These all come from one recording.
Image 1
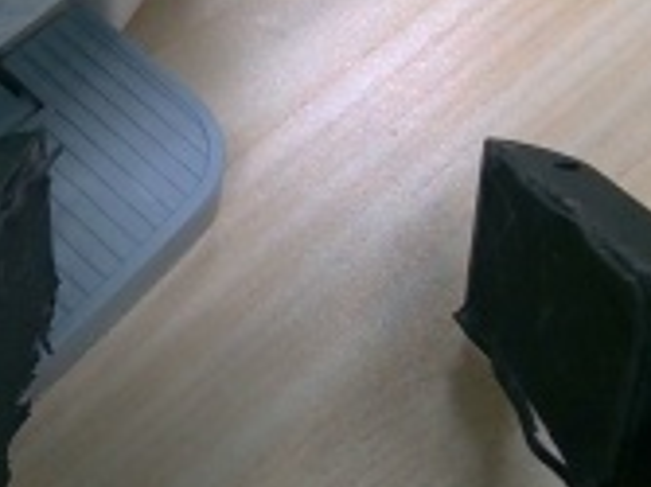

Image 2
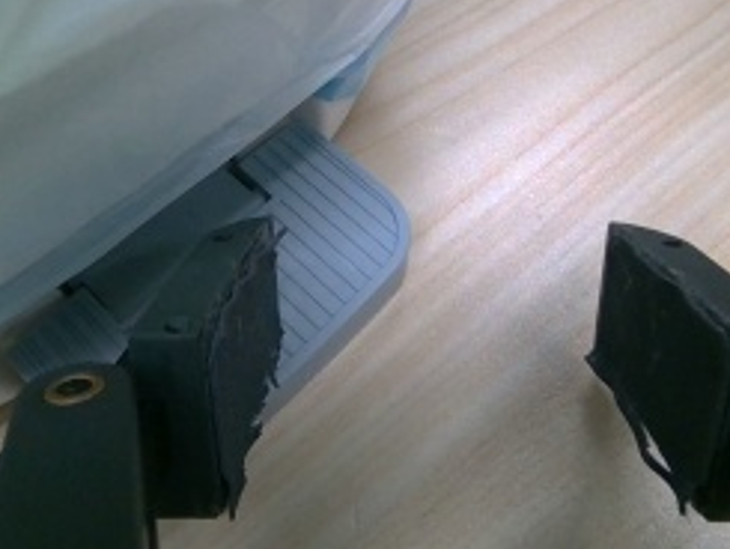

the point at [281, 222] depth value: 0.123 metres
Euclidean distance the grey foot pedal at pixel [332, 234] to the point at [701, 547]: 0.078 metres
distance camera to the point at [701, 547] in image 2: 0.097 metres
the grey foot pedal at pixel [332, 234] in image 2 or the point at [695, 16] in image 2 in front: the grey foot pedal at pixel [332, 234] in image 2
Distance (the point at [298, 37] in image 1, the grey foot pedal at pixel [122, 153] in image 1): 0.041 metres
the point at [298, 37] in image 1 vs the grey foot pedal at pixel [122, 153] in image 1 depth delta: 0.025 metres
